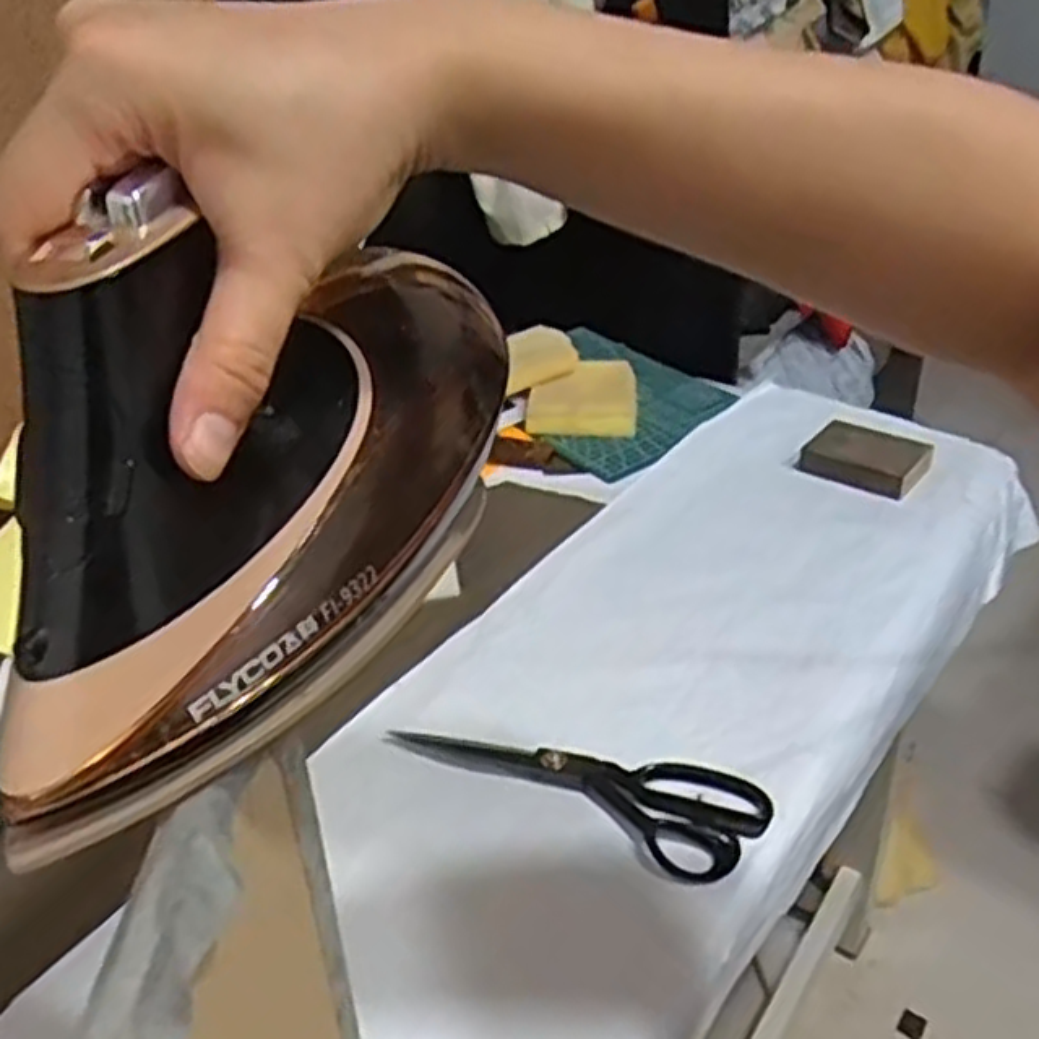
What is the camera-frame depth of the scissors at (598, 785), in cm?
65.6
